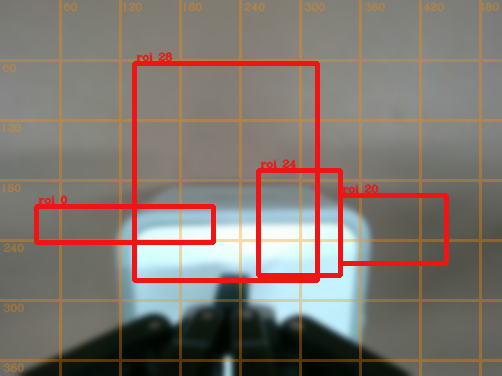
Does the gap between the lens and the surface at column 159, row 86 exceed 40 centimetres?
No
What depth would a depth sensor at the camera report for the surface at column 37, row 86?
25.4 centimetres
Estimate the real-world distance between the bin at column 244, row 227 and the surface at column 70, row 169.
19.1 centimetres
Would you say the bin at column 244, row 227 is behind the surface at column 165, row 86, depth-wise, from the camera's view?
No
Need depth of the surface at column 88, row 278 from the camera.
29.1 centimetres
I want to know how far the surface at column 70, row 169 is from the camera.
27.0 centimetres
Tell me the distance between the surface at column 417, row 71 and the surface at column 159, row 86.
23.7 centimetres
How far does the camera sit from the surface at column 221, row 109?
27.2 centimetres
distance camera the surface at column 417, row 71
28.2 centimetres
